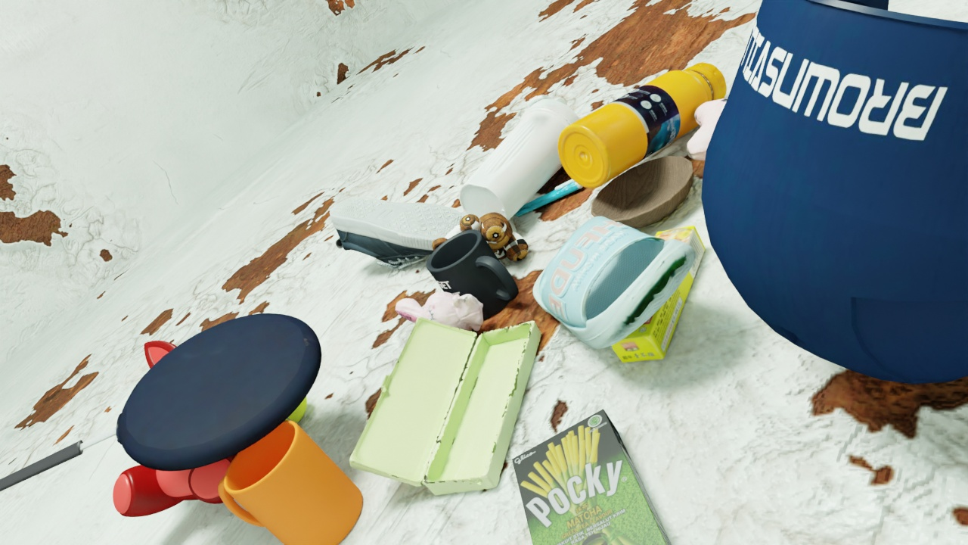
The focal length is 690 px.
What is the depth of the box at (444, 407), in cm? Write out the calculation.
Opposite edges: (491, 330), (440, 495)
True size parallel to the image plane ≈ 15.9 cm
Size in the image = √((491 - 440)² + (495 - 330)²) = 173 px
Distance from the camera = focal length · true size / size in the image = 690 · 15.9 / 173 = 63.4 cm
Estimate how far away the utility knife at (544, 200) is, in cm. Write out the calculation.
Opposite edges: (515, 215), (580, 185)
True size parallel to the image plane ≈ 9.5 cm
Size in the image = √((580 - 515)² + (215 - 185)²) = 72 px
Distance from the camera = focal length · true size / size in the image = 690 · 9.5 / 72 = 91.0 cm
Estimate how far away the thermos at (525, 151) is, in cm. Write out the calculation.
Opposite edges: (569, 107), (477, 216)
True size parallel to the image plane ≈ 19.1 cm
Size in the image = √((569 - 477)² + (216 - 107)²) = 143 px
Distance from the camera = focal length · true size / size in the image = 690 · 19.1 / 143 = 92.2 cm
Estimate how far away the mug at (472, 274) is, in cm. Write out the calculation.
Opposite edges: (447, 240), (499, 312)
True size parallel to the image plane ≈ 9.8 cm
Size in the image = √((499 - 447)² + (312 - 240)²) = 89 px
Distance from the camera = focal length · true size / size in the image = 690 · 9.8 / 89 = 76.0 cm
